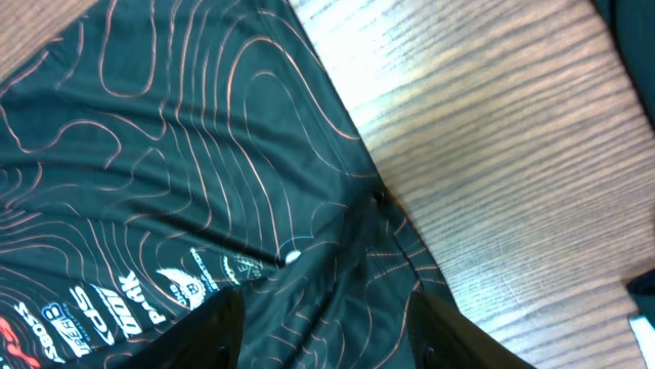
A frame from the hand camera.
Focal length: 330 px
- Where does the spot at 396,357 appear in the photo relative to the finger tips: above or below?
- Below
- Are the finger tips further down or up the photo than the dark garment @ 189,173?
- Down
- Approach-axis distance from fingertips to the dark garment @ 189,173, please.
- 13.5 centimetres
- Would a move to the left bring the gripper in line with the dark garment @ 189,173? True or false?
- True
